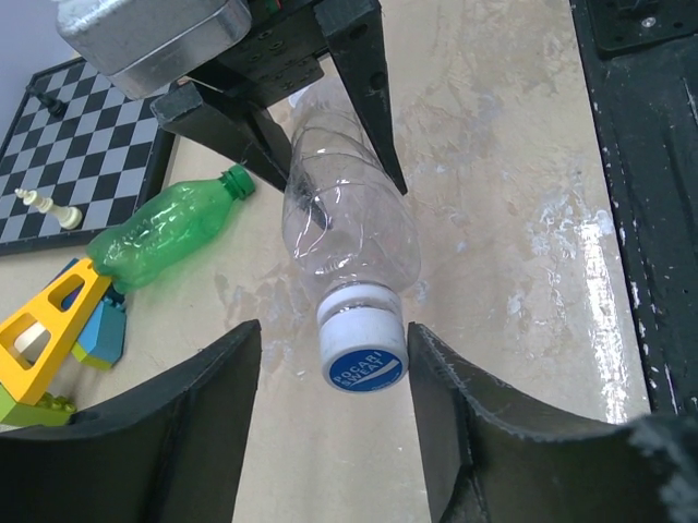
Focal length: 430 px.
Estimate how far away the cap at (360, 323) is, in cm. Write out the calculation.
Physical size ≈ 3.7 cm
Opposite edges: (356, 286), (368, 392)
Apparent size = √((368 - 356)² + (392 - 286)²) = 107 px
Distance from the camera = focal length × physical size / apparent size = 430 × 3.7 / 107 = 14.9 cm
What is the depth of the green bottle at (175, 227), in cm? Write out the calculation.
Physical size ≈ 6.0 cm
Opposite edges: (155, 197), (192, 252)
Apparent size = √((192 - 155)² + (252 - 197)²) = 66 px
Distance from the camera = focal length × physical size / apparent size = 430 × 6.0 / 66 = 39.1 cm
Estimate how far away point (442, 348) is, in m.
0.12
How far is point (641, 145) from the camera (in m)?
0.31
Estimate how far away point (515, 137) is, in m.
0.35
